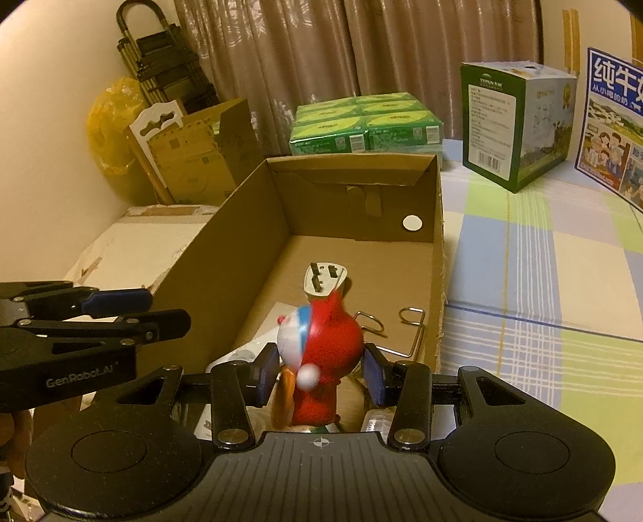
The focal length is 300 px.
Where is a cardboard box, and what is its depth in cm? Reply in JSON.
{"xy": [204, 158], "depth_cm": 103.1}
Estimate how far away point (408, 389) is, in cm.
7.8
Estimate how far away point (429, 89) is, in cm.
116.1
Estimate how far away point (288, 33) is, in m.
1.138
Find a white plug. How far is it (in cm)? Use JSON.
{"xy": [322, 278], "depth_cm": 34.0}
